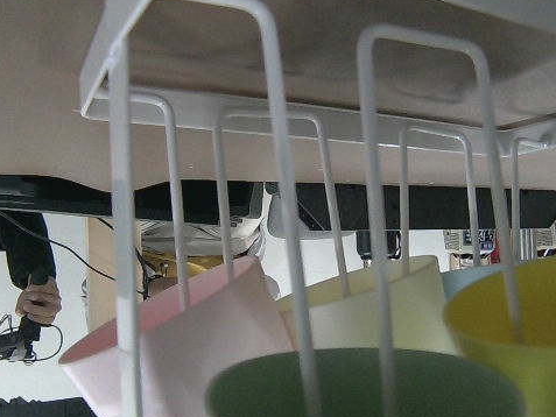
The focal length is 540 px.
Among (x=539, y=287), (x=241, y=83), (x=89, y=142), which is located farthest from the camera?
(x=89, y=142)

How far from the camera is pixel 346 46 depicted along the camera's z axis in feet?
0.570

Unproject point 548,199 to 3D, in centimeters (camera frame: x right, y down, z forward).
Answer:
(33.1, -1.1, 64.6)

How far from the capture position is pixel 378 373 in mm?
149

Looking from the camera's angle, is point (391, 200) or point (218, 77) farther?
point (391, 200)

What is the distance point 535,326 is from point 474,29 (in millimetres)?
94

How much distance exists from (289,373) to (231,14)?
0.100 m

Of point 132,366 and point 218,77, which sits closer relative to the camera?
point 132,366

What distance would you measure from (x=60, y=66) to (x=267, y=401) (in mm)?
132

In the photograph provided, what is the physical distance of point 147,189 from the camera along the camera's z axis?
0.504 meters

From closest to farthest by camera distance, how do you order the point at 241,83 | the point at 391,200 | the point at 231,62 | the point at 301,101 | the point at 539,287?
1. the point at 539,287
2. the point at 231,62
3. the point at 241,83
4. the point at 301,101
5. the point at 391,200

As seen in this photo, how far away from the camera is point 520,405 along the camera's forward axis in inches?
4.29

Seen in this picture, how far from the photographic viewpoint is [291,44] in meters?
0.174

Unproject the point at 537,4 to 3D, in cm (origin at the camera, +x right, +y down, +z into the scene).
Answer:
(6.0, -4.8, 12.5)

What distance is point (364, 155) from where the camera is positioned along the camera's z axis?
374 millimetres

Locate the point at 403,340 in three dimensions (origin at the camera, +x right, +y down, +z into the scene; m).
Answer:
(0.046, 0.048, 0.194)

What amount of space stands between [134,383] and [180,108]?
120 mm

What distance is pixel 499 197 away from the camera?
0.151 meters

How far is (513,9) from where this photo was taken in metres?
0.121

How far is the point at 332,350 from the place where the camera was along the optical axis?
0.151 m

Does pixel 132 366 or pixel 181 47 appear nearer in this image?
pixel 132 366

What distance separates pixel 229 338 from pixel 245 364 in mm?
24

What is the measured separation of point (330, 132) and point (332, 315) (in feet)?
0.291
